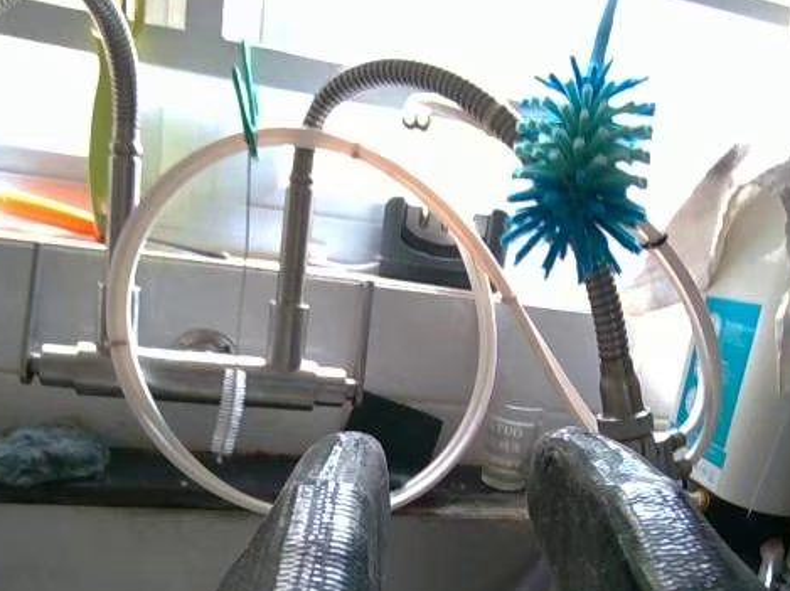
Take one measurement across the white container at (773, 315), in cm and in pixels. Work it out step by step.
Physical size ≈ 17.6 cm
Opposite edges: (757, 510), (782, 208)
Size in the image = √((782 - 757)² + (510 - 208)²) = 303 px
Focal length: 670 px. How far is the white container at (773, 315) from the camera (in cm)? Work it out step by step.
Depth = focal length × physical size / size in the image = 670 × 17.6 / 303 = 38.9 cm
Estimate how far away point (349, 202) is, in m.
0.499
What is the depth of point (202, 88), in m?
0.422
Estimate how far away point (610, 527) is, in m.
0.072
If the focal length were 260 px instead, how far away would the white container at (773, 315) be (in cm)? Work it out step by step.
Depth = focal length × physical size / size in the image = 260 × 17.6 / 303 = 15.1 cm
